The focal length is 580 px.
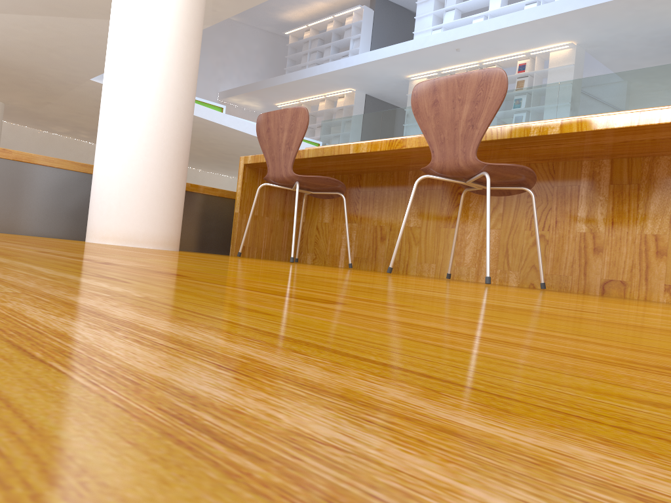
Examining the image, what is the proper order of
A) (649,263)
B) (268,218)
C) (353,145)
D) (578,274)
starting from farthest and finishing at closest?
1. (268,218)
2. (353,145)
3. (578,274)
4. (649,263)

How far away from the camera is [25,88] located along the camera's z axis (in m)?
9.94

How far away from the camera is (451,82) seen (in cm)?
197

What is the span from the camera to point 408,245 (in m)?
3.07

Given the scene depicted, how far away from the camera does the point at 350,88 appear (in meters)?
13.7

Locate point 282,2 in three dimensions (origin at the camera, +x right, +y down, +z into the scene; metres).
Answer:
(-1.34, -6.32, 14.74)

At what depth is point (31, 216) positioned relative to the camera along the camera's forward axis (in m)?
2.92

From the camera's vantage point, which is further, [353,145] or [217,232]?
[217,232]

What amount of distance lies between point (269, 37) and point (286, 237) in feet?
48.4

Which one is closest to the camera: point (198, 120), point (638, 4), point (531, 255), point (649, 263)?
point (649, 263)

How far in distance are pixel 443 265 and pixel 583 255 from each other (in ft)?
2.30

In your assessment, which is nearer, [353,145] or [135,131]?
[135,131]

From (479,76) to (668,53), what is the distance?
9.93 metres

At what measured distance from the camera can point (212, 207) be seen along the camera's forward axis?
3.62m

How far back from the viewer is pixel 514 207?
104 inches

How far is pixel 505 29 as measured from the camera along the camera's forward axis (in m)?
9.59

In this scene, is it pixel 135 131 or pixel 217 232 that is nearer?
pixel 135 131

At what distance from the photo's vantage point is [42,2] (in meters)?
6.58

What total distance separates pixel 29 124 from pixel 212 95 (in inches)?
192

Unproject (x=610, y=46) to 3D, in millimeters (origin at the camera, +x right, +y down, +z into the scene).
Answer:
(4663, -3474, 9858)

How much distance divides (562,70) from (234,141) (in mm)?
6287

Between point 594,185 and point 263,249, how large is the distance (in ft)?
6.40

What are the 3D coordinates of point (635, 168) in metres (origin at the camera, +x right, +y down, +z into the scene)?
(1.17, -0.32, 2.27)
